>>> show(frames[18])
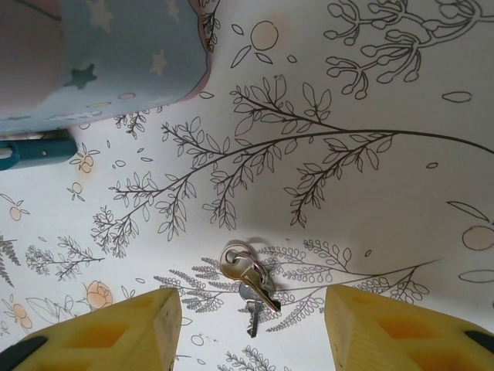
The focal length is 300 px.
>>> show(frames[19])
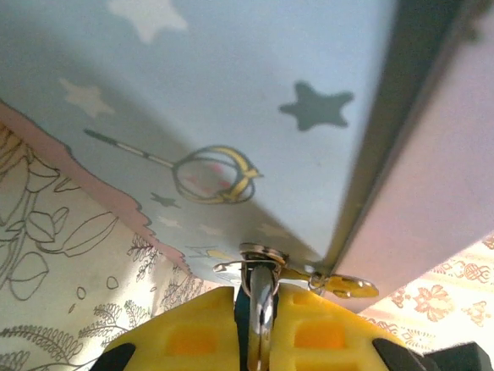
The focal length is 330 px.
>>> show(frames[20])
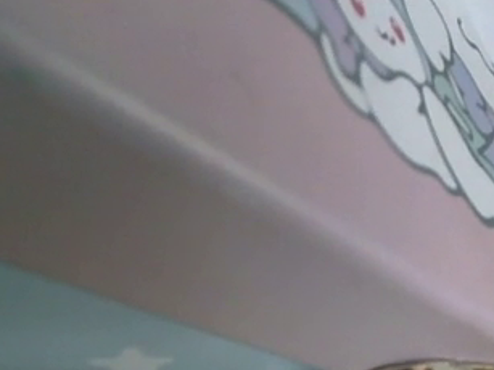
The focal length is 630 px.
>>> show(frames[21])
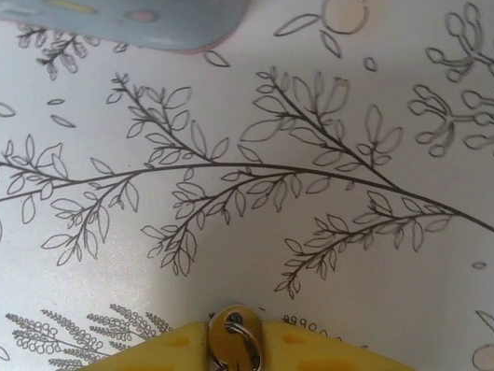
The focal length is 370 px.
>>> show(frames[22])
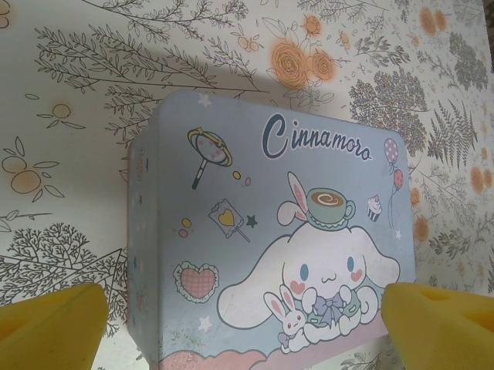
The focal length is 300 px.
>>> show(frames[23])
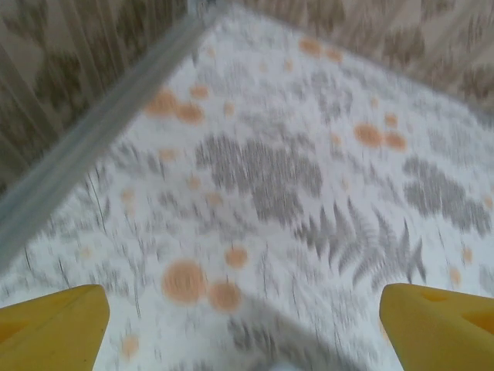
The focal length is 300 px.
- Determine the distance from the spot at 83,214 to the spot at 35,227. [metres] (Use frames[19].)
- 0.013 metres
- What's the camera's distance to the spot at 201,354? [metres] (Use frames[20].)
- 0.061 metres
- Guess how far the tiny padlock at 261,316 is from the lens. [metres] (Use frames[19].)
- 0.067 metres
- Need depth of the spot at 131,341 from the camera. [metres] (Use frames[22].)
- 0.172 metres
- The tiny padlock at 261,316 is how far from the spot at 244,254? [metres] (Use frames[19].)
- 0.020 metres
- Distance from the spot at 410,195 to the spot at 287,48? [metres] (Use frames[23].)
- 0.286 metres
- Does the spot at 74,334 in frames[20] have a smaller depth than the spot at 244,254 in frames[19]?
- Yep
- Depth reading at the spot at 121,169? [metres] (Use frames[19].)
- 0.061 metres
